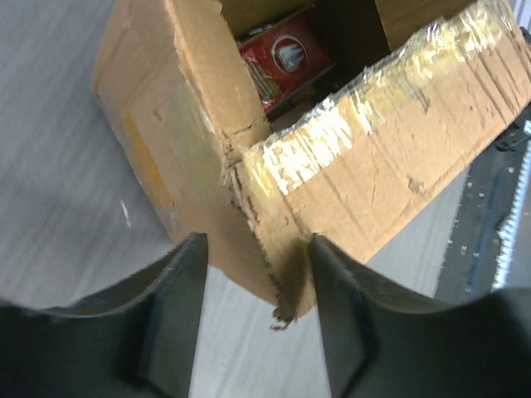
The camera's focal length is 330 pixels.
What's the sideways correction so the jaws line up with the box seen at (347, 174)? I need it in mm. 41 millimetres to the right
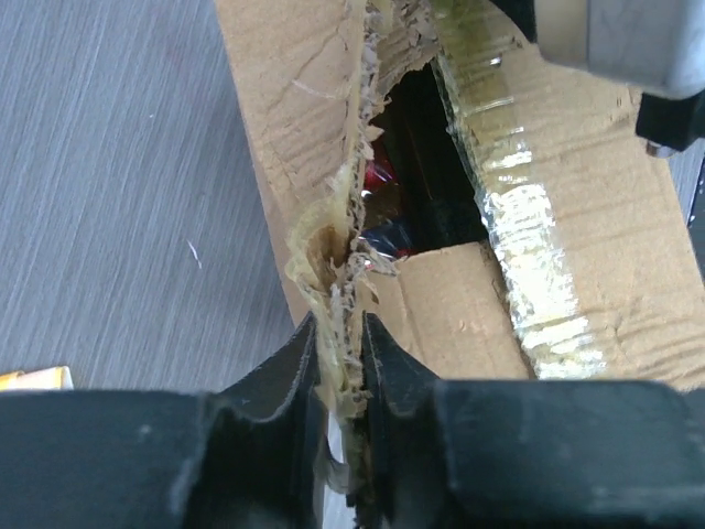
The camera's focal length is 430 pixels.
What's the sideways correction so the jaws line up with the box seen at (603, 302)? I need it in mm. 97 millimetres to the right
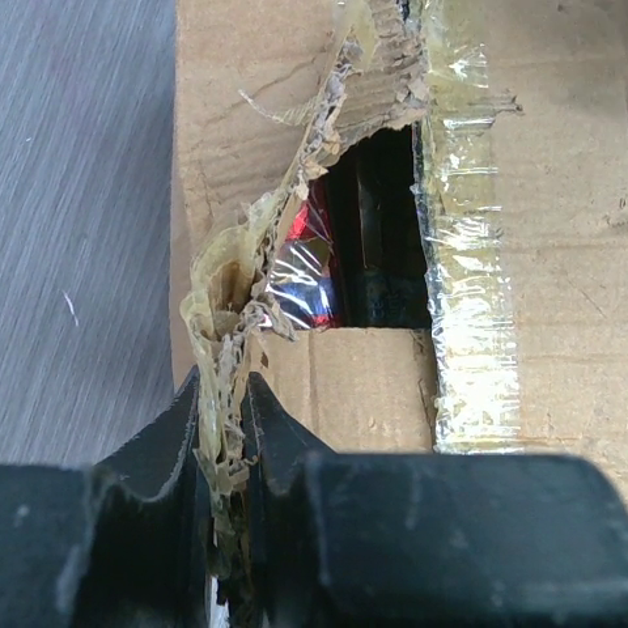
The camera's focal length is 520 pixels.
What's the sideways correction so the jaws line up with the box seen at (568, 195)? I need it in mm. 110 millimetres to the right
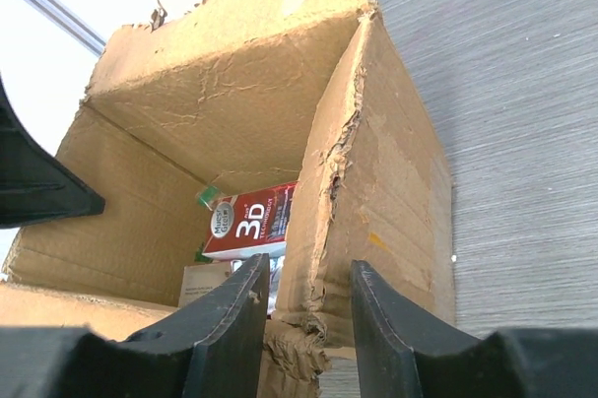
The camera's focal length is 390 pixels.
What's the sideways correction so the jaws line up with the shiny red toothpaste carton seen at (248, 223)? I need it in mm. 56 millimetres to the left
